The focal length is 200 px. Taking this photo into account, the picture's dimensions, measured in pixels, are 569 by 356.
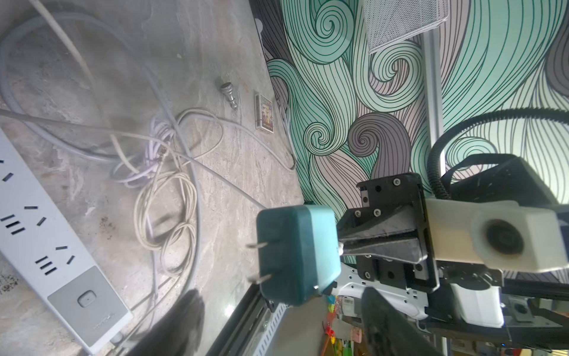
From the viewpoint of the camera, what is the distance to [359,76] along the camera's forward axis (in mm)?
594

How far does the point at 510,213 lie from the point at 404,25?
52.1 cm

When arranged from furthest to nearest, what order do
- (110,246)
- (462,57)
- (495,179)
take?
1. (462,57)
2. (110,246)
3. (495,179)

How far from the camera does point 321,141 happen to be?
2.337 feet

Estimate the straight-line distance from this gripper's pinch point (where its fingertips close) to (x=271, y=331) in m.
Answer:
0.498

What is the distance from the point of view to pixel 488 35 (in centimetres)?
44.1

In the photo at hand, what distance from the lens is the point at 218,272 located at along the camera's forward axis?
1.251 ft

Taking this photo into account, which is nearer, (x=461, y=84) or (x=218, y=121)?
(x=218, y=121)

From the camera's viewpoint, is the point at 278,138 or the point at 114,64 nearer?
the point at 114,64

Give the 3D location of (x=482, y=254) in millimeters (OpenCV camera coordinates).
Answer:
(143, 48, 140)

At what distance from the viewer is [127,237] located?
0.872 ft

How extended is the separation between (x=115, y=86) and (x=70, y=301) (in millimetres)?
244

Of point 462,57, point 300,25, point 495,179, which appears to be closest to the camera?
point 495,179

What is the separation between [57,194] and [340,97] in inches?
25.98

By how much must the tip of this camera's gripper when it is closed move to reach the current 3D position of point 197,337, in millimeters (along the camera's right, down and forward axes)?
(-37, 14, -8)

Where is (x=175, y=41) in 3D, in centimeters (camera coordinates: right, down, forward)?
(-18.5, -23.4, 35.4)

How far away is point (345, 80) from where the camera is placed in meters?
0.613

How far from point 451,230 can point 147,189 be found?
1.177ft

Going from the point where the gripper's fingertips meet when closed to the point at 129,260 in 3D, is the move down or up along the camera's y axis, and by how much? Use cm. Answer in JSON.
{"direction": "down", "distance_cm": 4.6}

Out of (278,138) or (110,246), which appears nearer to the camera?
(110,246)

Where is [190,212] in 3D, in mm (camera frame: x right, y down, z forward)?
(-155, 50, 346)

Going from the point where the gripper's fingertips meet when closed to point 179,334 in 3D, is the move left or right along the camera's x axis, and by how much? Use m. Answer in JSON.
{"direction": "left", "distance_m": 0.037}

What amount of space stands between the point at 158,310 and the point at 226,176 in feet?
0.782

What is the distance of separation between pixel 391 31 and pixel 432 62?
0.402ft

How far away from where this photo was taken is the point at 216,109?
0.421 m

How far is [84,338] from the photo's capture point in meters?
0.201

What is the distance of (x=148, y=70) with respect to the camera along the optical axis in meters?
0.309
